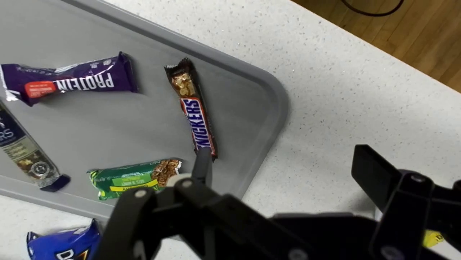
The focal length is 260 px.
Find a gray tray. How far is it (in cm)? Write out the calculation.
Pixel: (96, 130)
Edge pixels: (11, 110), (287, 110)
Size in the image = 287 - 11 = 276 px
Real size: about 35.0 cm
Depth = focal length * real size / size in the image = 260 * 35.0 / 276 = 33.0 cm
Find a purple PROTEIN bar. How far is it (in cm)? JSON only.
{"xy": [101, 75], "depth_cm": 29.6}
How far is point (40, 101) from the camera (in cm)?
33.0
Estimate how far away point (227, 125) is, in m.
0.359
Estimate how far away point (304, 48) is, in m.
0.319
